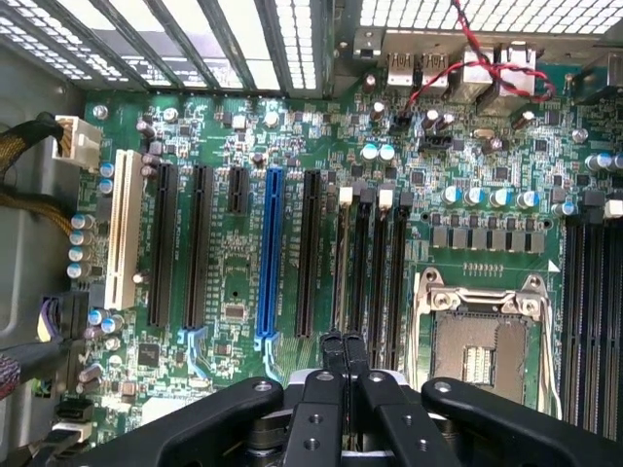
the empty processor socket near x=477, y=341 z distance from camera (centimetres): 20.5
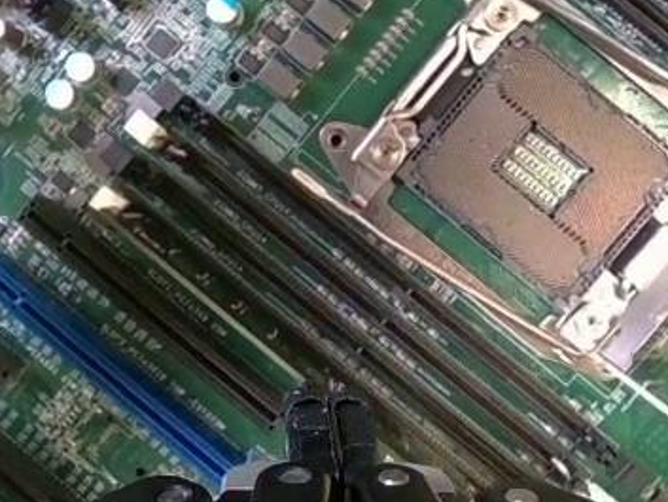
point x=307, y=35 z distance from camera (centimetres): 19.2
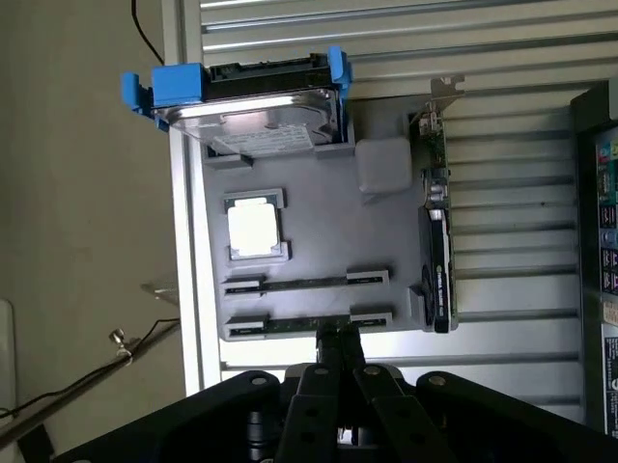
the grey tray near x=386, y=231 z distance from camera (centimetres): 33.4
